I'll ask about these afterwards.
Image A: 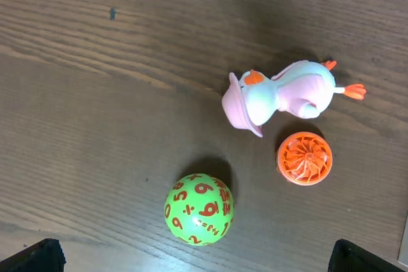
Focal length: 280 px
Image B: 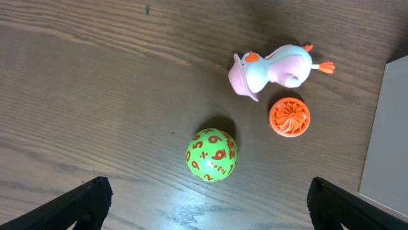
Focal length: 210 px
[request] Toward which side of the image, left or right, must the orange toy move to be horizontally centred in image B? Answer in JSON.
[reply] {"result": "left"}
